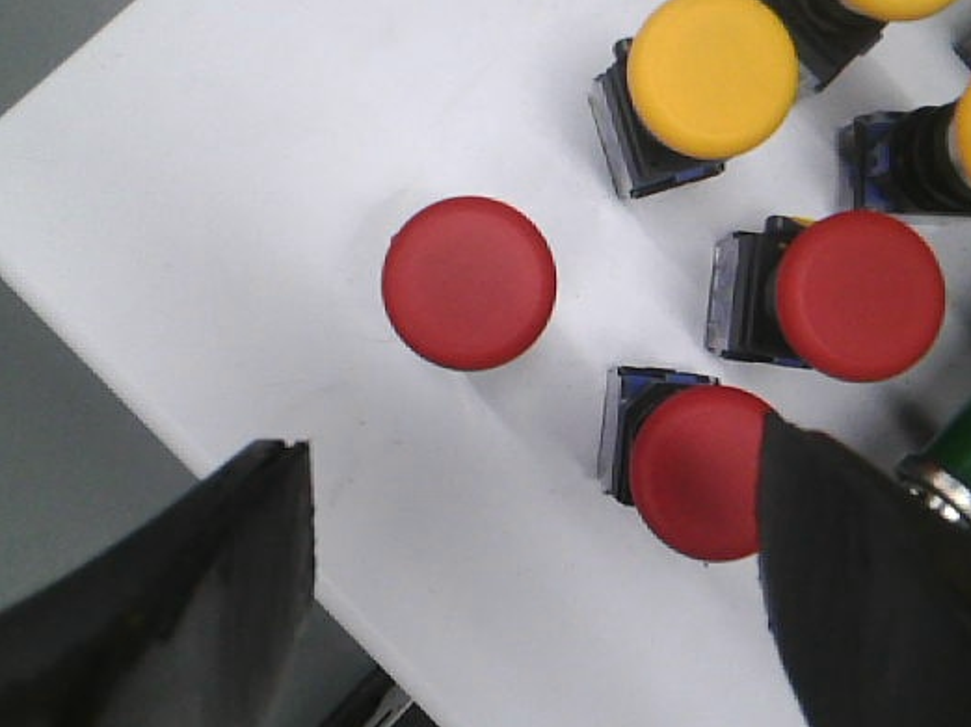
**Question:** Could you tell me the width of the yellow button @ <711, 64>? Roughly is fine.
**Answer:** 4 cm.

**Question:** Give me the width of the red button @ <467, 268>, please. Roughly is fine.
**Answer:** 4 cm.

